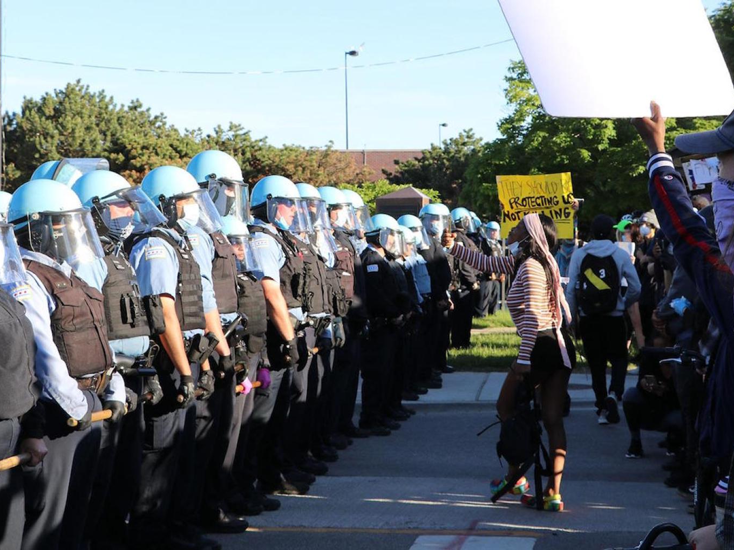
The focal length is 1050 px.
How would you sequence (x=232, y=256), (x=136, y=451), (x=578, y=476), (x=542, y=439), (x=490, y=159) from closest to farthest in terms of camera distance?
(x=136, y=451), (x=232, y=256), (x=578, y=476), (x=542, y=439), (x=490, y=159)

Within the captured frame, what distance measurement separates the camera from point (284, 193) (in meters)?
9.03

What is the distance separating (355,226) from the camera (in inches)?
470

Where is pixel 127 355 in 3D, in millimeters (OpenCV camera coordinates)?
(-1272, 428, 5626)

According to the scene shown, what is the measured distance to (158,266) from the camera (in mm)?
5885

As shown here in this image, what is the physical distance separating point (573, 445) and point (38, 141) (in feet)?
116

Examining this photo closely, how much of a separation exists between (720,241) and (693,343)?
139 inches

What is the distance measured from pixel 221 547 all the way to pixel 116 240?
1934 millimetres

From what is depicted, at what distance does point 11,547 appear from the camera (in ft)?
14.7

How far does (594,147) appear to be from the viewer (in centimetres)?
3890

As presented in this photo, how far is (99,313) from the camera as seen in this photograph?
16.6 ft

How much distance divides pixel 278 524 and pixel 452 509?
1238 millimetres

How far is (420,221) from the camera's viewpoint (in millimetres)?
16250

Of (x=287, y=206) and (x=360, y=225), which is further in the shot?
(x=360, y=225)

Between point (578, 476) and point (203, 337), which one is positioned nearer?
point (203, 337)

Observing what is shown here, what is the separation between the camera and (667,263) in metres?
8.68

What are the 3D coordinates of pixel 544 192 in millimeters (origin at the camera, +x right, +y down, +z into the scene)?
(2633, -1222, 15597)

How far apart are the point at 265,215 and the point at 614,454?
12.5 ft

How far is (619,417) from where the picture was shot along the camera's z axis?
1105 cm

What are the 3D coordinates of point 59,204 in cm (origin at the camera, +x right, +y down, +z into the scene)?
(-154, -35, 530)

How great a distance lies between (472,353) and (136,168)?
23.1 m

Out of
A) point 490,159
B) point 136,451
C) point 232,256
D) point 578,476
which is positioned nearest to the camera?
point 136,451

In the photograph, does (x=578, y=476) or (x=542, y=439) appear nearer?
(x=578, y=476)
